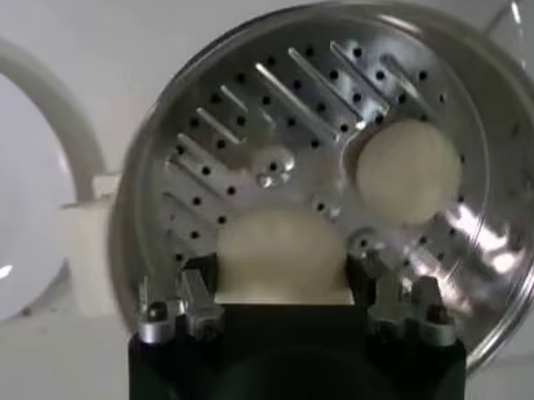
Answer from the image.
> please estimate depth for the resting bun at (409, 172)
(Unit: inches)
Roughly 11.5 in.
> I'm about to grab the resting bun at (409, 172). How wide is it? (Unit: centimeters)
Roughly 7.3 cm.
